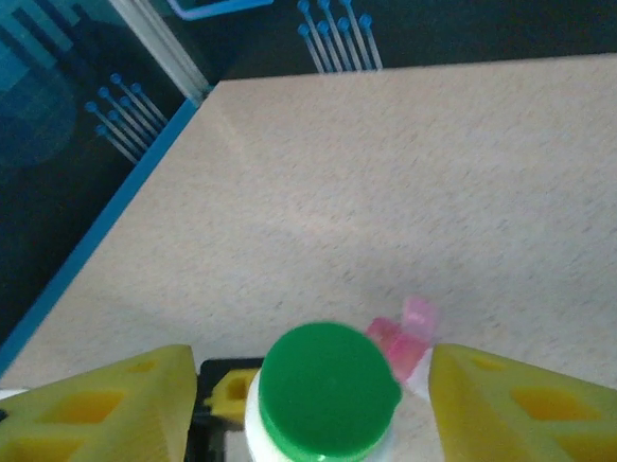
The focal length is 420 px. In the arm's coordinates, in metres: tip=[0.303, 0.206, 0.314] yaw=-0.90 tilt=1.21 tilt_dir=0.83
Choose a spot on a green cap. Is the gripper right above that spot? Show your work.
Green cap: at (329, 388)
Going straight down, the gripper lands at: (356, 404)
Error right in the image ~ -0.007 m
Error up in the image ~ 0.004 m
Image right, in the arm's axes = (cos(yaw), sin(yaw)) = (cos(-0.90), sin(-0.90)) = (0.622, -0.783)
Image up, in the arm's axes = (-sin(yaw), cos(yaw)) = (0.783, 0.622)
Move = error right * image right + error up * image up = -0.007 * (0.622, -0.783) + 0.004 * (0.783, 0.622) = (-0.001, 0.008) m
New position = tip + move = (0.303, 0.206) + (-0.001, 0.008) = (0.302, 0.214) m
Length of the move = sqrt((-0.001)**2 + 0.008**2) = 0.008 m
Lined up (within 0.02 m)? 0.008 < 0.02, so yes
